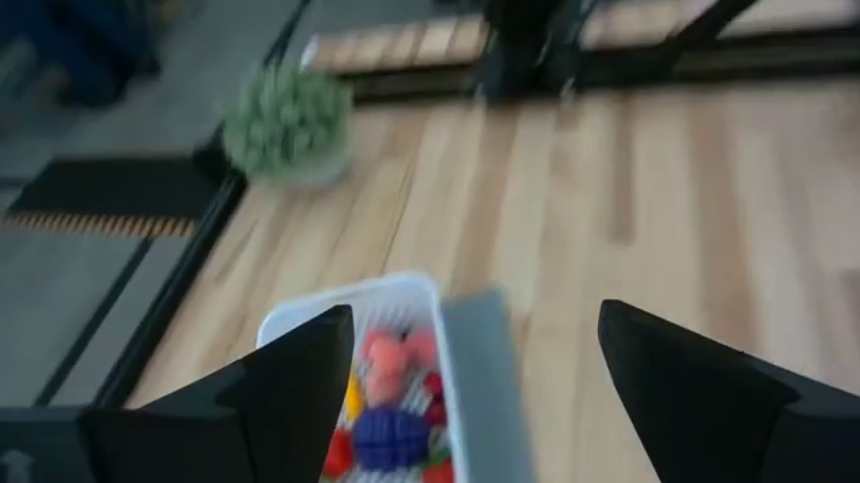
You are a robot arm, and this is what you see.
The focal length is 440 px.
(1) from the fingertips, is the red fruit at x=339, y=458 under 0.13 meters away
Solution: No.
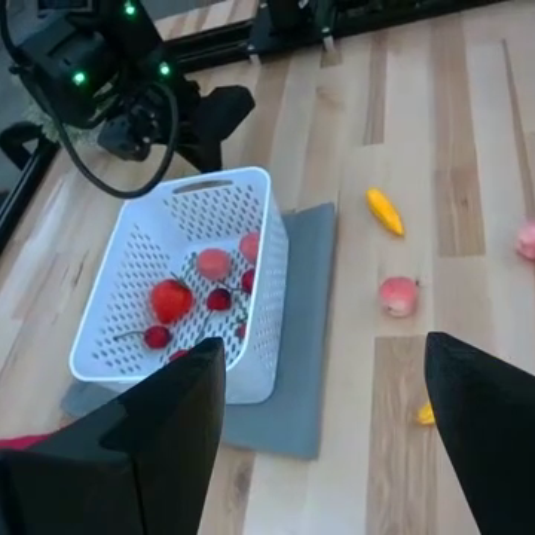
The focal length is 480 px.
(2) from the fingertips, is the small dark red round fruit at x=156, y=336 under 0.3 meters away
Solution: No.
